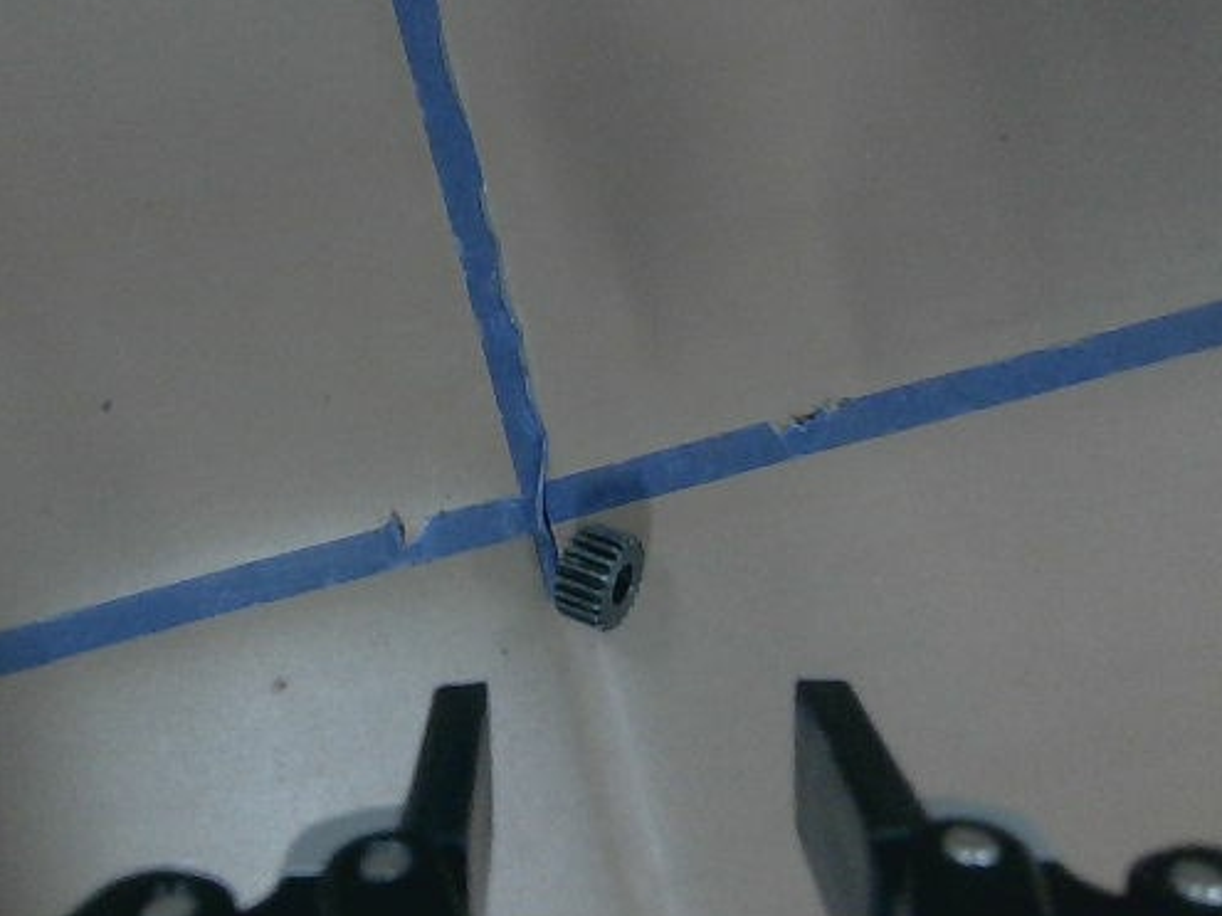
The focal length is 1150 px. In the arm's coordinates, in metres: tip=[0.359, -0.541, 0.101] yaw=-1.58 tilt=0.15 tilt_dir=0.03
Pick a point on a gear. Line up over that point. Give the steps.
Gear: at (603, 559)
Going straight down, the gripper lands at: (613, 611)
Offset right in the image ≈ -0.002 m
Offset up in the image ≈ 0.012 m
Image right, in the arm's axes = (cos(yaw), sin(yaw)) = (cos(-1.58), sin(-1.58)) = (-0.009, -1.000)
Image up, in the arm's axes = (-sin(yaw), cos(yaw)) = (1.000, -0.009)
Move = offset right · image right + offset up · image up = -0.002 · (-0.009, -1.000) + 0.012 · (1.000, -0.009) = (0.012, 0.002) m
Target = tip + move = (0.359, -0.541) + (0.012, 0.002) = (0.371, -0.539) m
Length of the move = √(0.012² + 0.002²) = 0.012 m
Lined up to begin with (within 0.02 m)? 0.012 < 0.02, so yes
